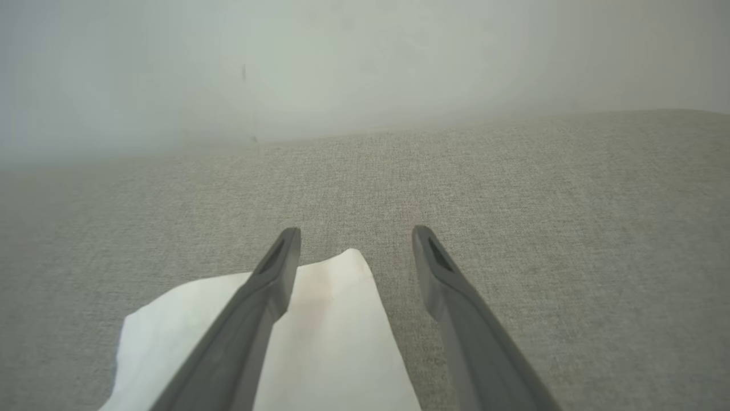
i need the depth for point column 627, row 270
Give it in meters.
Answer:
0.117 meters
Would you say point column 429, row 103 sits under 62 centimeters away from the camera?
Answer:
yes
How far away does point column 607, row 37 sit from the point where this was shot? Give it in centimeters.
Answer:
26.3 centimeters
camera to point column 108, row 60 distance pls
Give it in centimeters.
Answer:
28.7 centimeters
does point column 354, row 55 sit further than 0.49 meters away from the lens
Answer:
no
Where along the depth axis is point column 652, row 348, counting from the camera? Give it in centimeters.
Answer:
9.8 centimeters
